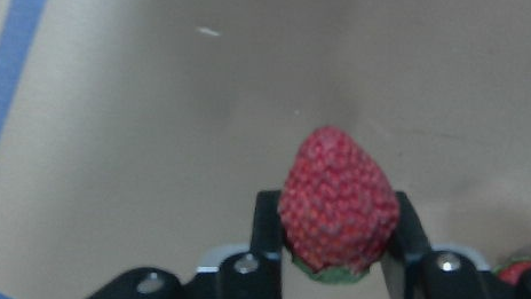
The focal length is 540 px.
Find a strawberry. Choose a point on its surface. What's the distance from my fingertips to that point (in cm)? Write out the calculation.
Where the fingertips would meet: at (331, 228), depth ≈ 15.9 cm
Strawberry: at (339, 207), depth ≈ 13.1 cm
Forward = object depth - fingertip depth = 13.1 - 15.9 = -2.8 cm
Right of the fingertips ≈ 0.0 cm
Down from the fingertips ≈ -1.2 cm
Total distance = sqrt(forward^2 + right^2 + down^2) = sqrt((-2.8)^2 + 0.0^2 + (-1.2)^2) = 3.0 cm
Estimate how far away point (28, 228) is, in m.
0.204
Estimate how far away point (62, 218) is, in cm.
19.9
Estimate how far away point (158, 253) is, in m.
0.200
